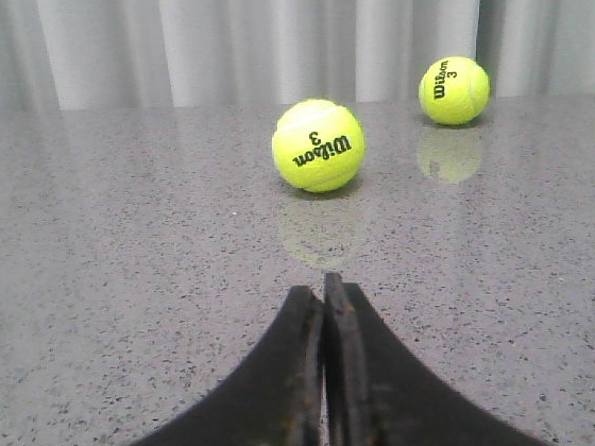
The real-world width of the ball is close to 3 inches.
